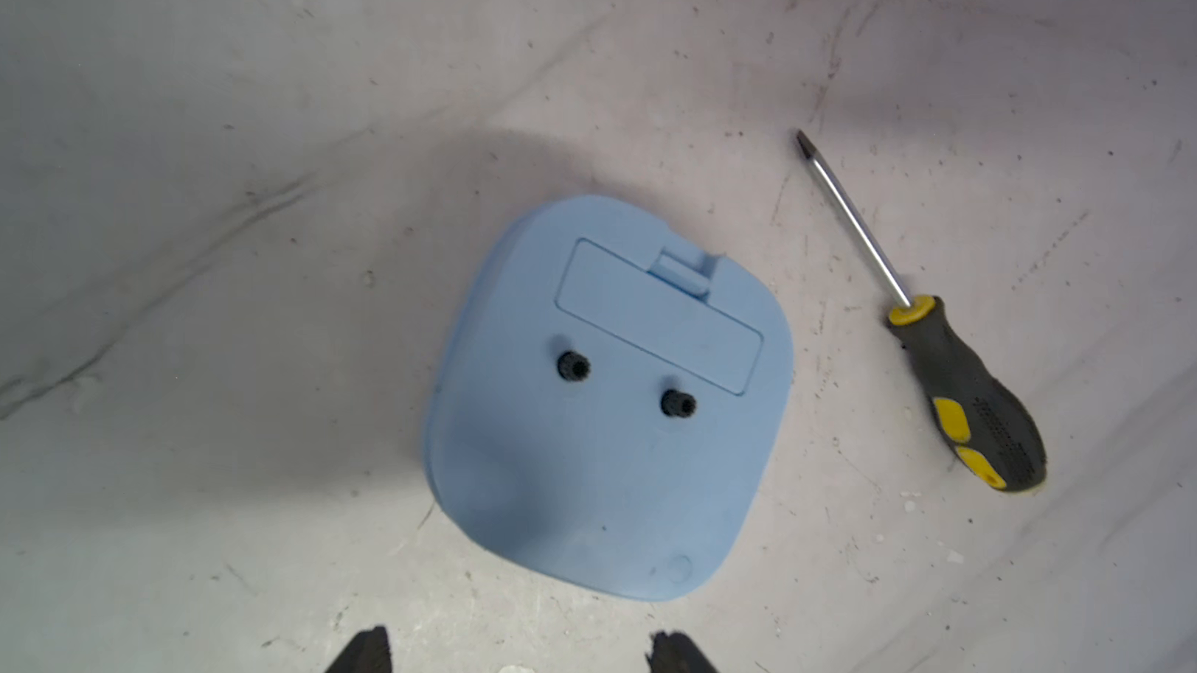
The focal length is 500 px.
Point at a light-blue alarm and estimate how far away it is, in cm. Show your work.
Location: (606, 434)
Edge pixels: (540, 572), (674, 232)
Apparent span = sqrt((674 - 540)**2 + (572 - 232)**2) = 365 px
Actual span ~ 8.6 cm
Distance from the camera = focal length * actual span / apparent span = 500 * 8.6 / 365 = 11.8 cm
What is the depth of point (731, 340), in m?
0.131
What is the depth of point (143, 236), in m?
0.129
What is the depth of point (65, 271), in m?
0.125
